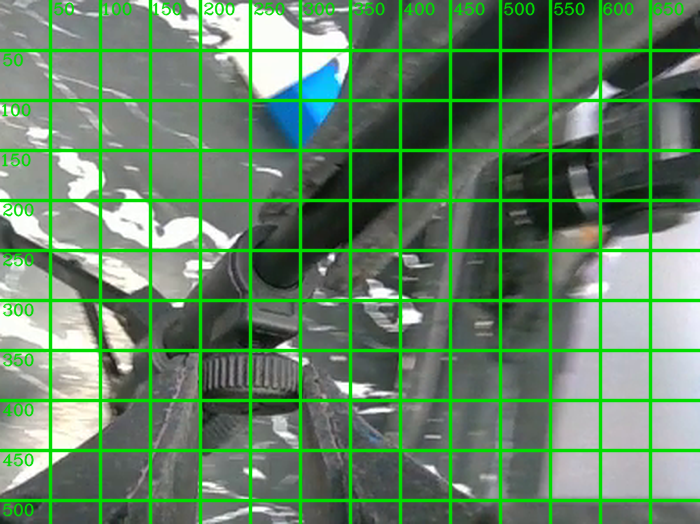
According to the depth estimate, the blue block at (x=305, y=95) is 0.388 metres from the camera.
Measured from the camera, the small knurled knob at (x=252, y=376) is 0.133 metres away.
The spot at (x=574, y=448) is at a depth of 0.548 metres.
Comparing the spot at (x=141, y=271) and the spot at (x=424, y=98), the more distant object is the spot at (x=141, y=271).
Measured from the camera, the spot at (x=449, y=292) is 0.485 metres away.
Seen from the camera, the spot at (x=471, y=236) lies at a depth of 0.507 metres.
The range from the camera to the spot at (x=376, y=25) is 0.134 metres.
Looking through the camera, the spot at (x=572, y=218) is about 0.502 metres away.
